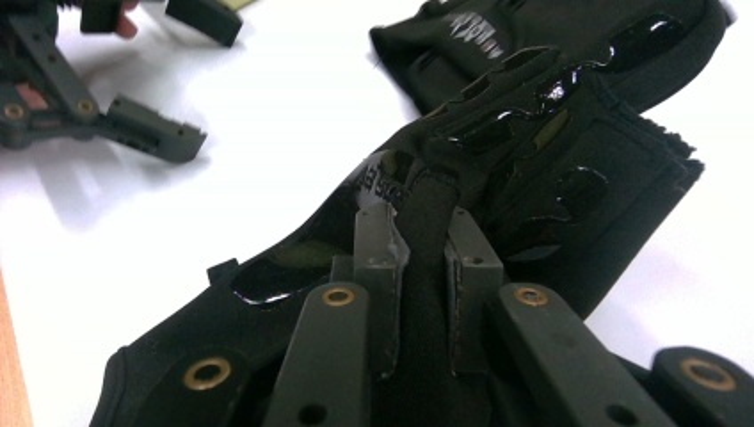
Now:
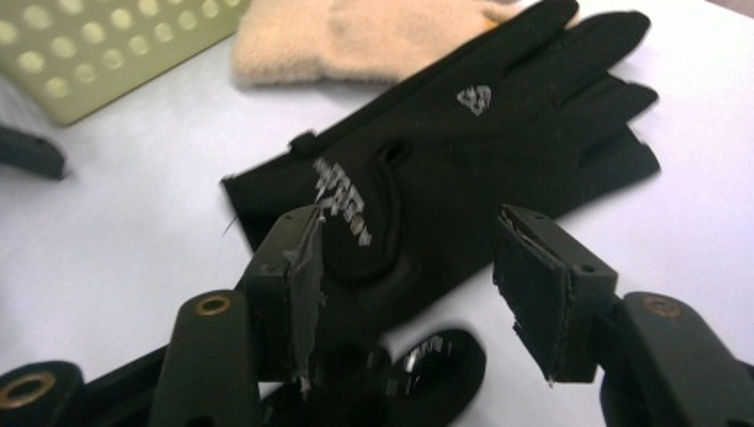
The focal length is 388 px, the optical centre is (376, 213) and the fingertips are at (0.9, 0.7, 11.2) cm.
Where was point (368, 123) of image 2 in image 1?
out of view
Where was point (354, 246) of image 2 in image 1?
[483, 59]
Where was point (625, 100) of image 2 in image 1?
out of view
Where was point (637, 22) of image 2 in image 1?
out of view
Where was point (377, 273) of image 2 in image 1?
[500, 70]
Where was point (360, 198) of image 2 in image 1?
[491, 27]
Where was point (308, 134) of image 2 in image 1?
[435, 2]
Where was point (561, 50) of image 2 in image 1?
out of view
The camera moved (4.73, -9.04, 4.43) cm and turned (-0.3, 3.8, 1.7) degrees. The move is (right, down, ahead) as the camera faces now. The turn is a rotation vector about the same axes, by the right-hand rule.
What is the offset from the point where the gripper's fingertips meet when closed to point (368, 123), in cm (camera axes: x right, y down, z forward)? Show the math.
Same point in image 1: out of view, so can't triangulate
Depth ~ 17.6 cm
Right of the camera = (x - centre x) * depth / focal length = (368 - 376) * 17.6 / 388 = -0.4 cm
Down from the camera = (y - centre y) * depth / focal length = (123 - 213) * 17.6 / 388 = -4.1 cm
From the fingertips = (right, down, depth) - fingertips = (-0.4, -4.1, 17.6) - (0.9, 0.7, 11.2) = (-1.3, -4.8, 6.4) cm
Is that point where the fingertips would close? no
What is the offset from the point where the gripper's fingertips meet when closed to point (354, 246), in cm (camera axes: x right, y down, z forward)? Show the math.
Same point in image 1: (483, 59)
Lens distortion: small
Without the rotation = (483, 59) rotated by (0.3, -3.8, -1.7) degrees = (451, 56)
Parallax in y = 56 - 246 = -190 px
Pixels from centre = 56 - 213 = -157 px
Depth = (focal length * move down - pixels from centre * move ahead) / parallax = (388 * (-9.04) - (-157) * 4.43) / (-190) = (-3507.52 - (-695.51)) / (-190) = -2812.01 / (-190) = 14.8 cm
Right of the camera = (x - centre x) * depth / focal length = (354 - 376) * 14.8 / 388 = -0.8 cm
Down from the camera = (y - centre y) * depth / focal length = (246 - 213) * 14.8 / 388 = 1.3 cm
From the fingertips = (right, down, depth) - fingertips = (-0.8, 1.3, 14.8) - (0.9, 0.7, 11.2) = (-1.7, 0.6, 3.6) cm
Is that point where the fingertips would close? no
